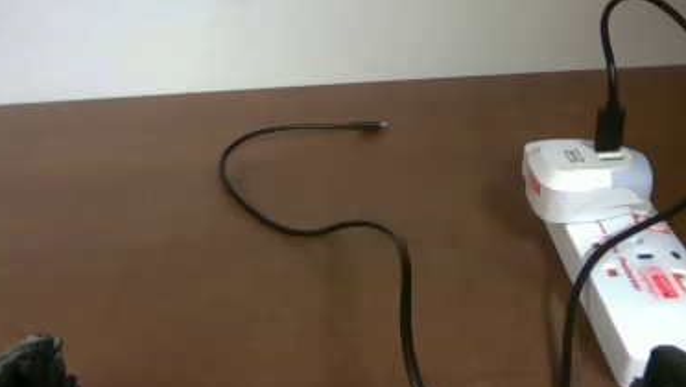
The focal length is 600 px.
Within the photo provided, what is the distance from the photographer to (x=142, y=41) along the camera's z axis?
1.945ft

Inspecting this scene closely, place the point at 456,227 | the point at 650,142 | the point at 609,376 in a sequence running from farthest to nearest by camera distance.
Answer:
the point at 650,142 → the point at 456,227 → the point at 609,376

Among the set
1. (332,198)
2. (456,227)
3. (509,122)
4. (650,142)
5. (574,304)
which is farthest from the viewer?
(509,122)

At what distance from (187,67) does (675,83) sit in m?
0.491

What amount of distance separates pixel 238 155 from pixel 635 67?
0.421 meters

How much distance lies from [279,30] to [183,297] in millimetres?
315

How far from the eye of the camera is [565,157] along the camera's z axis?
0.358 m

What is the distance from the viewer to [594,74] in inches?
23.79

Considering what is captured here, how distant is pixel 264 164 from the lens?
0.495 meters

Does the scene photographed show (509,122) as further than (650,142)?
Yes

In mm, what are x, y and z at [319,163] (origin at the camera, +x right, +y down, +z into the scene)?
(-19, -26, 493)

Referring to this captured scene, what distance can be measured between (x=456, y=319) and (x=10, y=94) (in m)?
0.530

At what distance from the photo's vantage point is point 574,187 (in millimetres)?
348

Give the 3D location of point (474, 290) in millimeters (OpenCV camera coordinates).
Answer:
(78, 57, 357)

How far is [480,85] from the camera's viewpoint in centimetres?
59.9

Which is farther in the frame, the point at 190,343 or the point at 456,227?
the point at 456,227

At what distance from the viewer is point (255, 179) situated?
47.7cm

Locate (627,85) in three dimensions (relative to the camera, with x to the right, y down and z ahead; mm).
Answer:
(282, -107, 578)

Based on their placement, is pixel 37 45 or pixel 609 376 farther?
pixel 37 45

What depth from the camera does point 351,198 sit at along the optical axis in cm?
44.6

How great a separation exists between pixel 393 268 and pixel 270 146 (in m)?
0.193

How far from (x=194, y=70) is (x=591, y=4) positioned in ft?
1.328

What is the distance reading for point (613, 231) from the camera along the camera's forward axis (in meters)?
0.346
